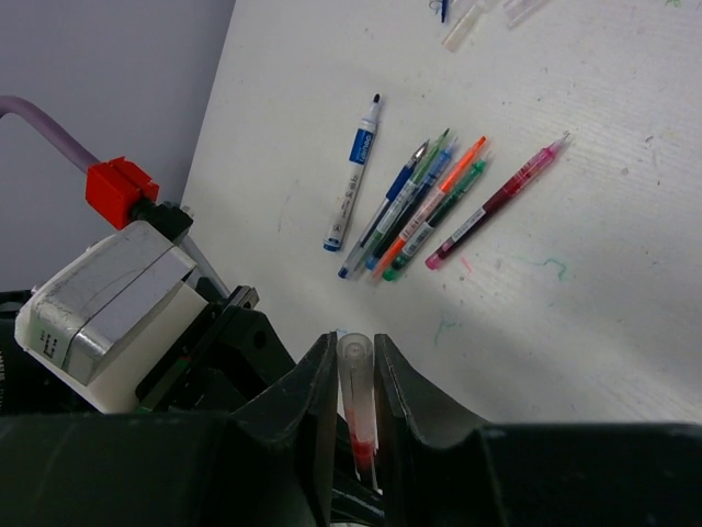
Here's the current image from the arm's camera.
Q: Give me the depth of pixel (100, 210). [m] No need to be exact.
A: About 0.15 meters
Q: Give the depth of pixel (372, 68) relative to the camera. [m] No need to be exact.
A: About 0.37 meters
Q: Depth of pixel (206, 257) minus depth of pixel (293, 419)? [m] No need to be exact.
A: About 0.51 meters
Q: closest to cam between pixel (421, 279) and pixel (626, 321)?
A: Pixel (626, 321)
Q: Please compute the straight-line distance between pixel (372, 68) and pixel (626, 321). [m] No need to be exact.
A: About 0.28 meters
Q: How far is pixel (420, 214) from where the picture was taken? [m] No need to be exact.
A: About 0.32 meters
